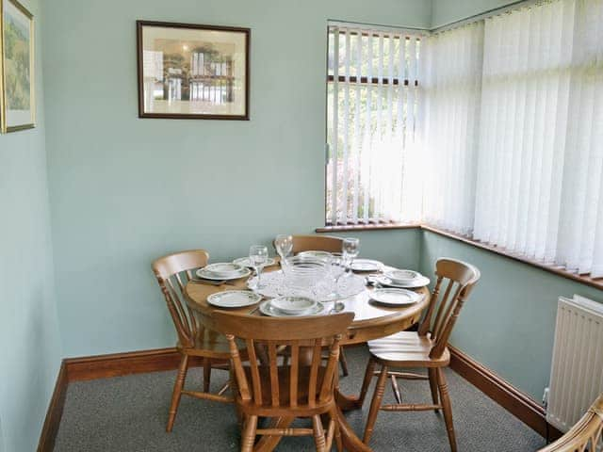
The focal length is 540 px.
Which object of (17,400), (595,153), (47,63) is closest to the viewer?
(17,400)

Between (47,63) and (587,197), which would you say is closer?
(587,197)

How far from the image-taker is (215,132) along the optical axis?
341 cm

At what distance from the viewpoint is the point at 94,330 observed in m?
3.39

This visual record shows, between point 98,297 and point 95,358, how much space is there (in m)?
0.39

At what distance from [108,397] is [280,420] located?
1291 mm

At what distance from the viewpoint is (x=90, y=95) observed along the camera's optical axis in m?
3.18

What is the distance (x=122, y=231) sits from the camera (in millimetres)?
3342

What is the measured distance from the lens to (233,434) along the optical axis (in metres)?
2.77

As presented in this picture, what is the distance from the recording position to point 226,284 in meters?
2.65

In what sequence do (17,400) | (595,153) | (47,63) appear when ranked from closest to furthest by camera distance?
(17,400) → (595,153) → (47,63)

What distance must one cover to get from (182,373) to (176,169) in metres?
1.27

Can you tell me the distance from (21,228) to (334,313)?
1.39 metres

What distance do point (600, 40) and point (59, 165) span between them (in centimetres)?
293

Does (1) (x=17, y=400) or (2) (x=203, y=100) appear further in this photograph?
(2) (x=203, y=100)

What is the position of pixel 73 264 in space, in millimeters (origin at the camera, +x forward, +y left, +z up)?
(3289, 1398, -233)

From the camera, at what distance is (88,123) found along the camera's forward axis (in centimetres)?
320

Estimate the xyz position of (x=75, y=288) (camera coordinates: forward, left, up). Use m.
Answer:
(3.31, 1.39, -0.39)

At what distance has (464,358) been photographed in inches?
134

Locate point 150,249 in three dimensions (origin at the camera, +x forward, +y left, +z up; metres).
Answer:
(3.41, 0.96, -0.15)

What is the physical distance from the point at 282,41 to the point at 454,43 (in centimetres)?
112

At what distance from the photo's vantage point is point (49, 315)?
9.81ft

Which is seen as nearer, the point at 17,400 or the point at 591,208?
the point at 17,400
